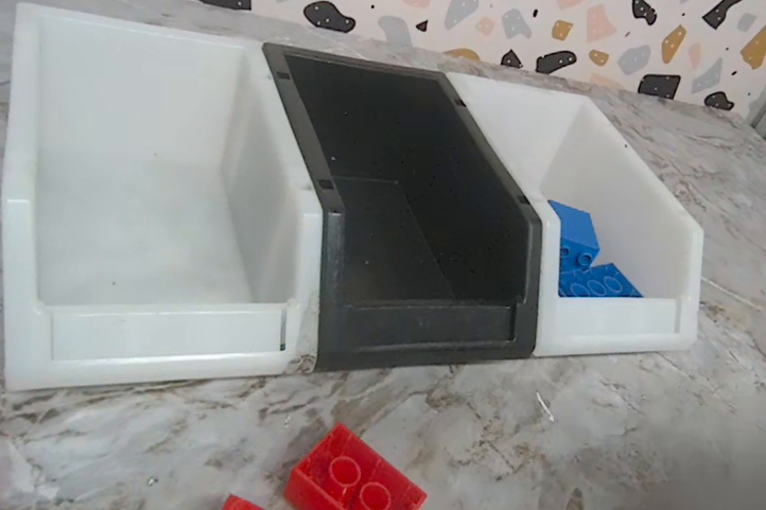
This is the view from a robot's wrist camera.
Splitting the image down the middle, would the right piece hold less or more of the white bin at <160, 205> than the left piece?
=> less
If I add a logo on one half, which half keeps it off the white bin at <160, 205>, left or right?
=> right
